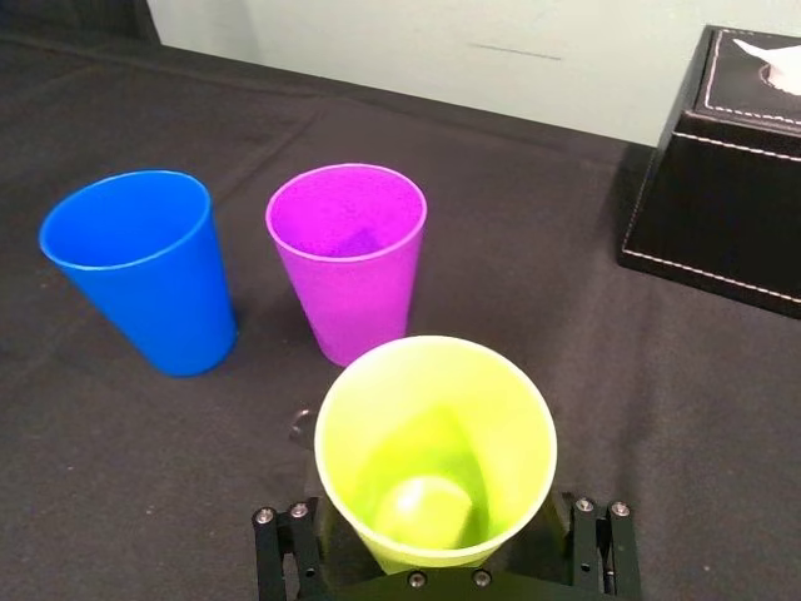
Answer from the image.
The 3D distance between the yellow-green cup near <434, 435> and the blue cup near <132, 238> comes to 16.5cm.
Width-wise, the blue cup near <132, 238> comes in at 5.9cm.
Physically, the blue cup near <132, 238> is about 9.1cm in length.
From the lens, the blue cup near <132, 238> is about 22.7cm away.
